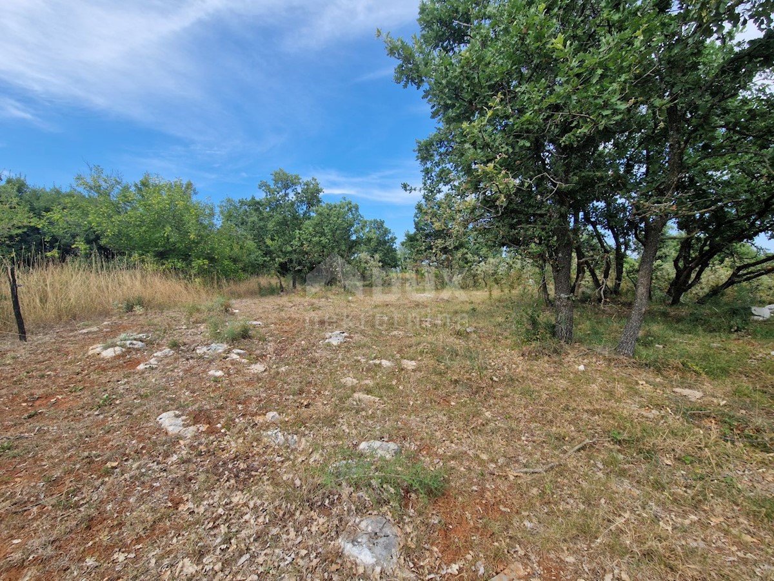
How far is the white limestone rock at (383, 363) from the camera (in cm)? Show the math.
Opposite edges: (371, 360), (393, 366)
Physical size ≈ 34.2 cm
Size in the image = sqrt((393 - 371)^2 + (366 - 360)^2) = 23 px
Focal length ≈ 280 px
Distance from the camera = focal length * physical size / size in the image = 280 * 34.2 / 23 = 416.3 cm
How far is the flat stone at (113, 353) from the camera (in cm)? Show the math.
Opposite edges: (100, 356), (123, 348)
Physical size ≈ 35.4 cm
Size in the image = sqrt((123 - 100)^2 + (356 - 348)^2) = 24 px
Distance from the camera = focal length * physical size / size in the image = 280 * 35.4 / 24 = 413.0 cm
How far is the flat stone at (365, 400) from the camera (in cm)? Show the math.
Opposite edges: (352, 396), (378, 403)
Physical size ≈ 31.0 cm
Size in the image = sqrt((378 - 352)^2 + (403 - 396)^2) = 27 px
Distance from the camera = focal length * physical size / size in the image = 280 * 31.0 / 27 = 321.5 cm
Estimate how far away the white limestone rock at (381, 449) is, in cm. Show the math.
Opposite edges: (360, 444), (399, 452)
Physical size ≈ 33.1 cm
Size in the image = sqrt((399 - 360)^2 + (452 - 444)^2) = 40 px
Distance from the camera = focal length * physical size / size in the image = 280 * 33.1 / 40 = 231.7 cm
